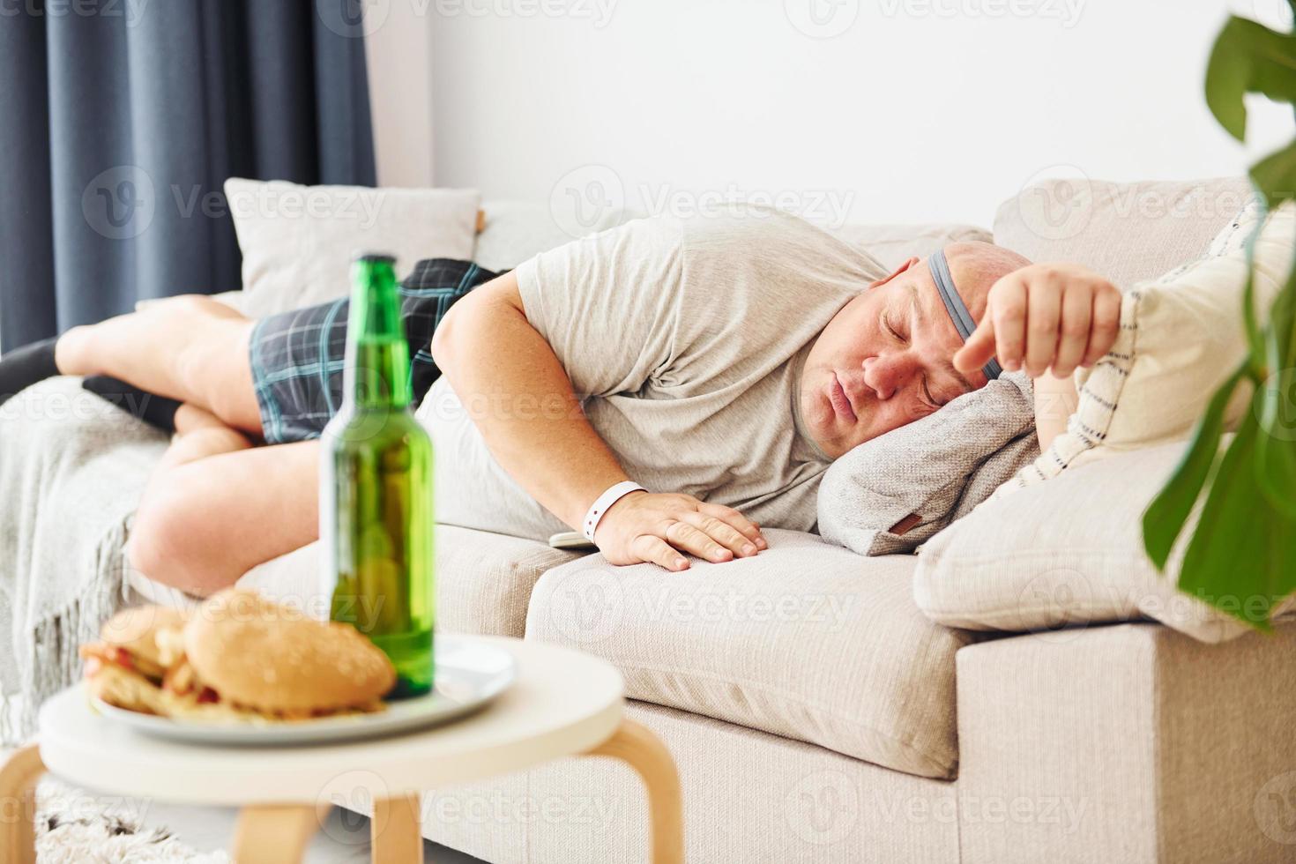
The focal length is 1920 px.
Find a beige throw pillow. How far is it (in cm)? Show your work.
Location: (334, 232)
Opposite edges: (242, 248), (474, 217)
Size in the image = sqrt((474 - 242)^2 + (248 - 217)^2) = 234 px
True size ≈ 44.6 cm
Depth = focal length * true size / size in the image = 1920 * 44.6 / 234 = 365.9 cm
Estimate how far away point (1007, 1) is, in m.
3.148
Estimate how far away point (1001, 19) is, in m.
3.153
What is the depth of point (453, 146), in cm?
455.1
